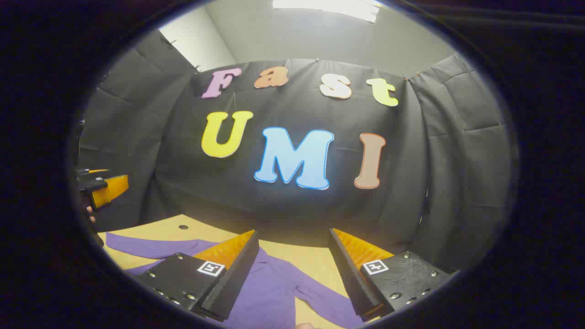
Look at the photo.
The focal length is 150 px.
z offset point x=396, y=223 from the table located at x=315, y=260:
0.088 m
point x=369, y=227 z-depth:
0.638 m
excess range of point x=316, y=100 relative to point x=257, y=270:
0.315 m
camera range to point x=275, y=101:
0.704 m
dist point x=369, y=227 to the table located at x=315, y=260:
0.351 m
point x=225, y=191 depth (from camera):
0.675 m
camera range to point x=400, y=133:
0.623 m
